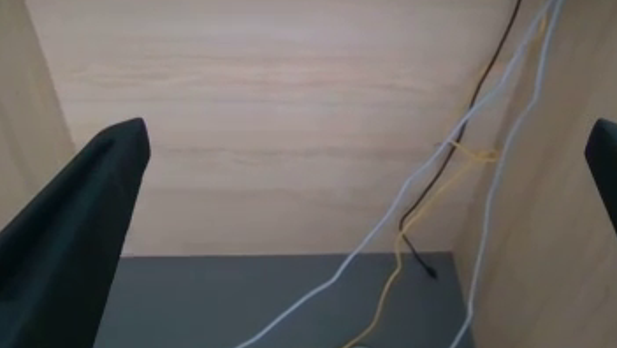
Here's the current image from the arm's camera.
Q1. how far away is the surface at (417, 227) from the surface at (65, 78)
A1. ~718mm

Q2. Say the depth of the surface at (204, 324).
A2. ~1160mm

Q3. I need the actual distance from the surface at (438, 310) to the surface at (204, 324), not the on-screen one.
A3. ~467mm

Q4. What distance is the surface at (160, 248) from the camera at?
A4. ~1237mm

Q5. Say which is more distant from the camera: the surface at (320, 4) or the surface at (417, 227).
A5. the surface at (417, 227)

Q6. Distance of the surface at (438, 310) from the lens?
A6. ~1198mm

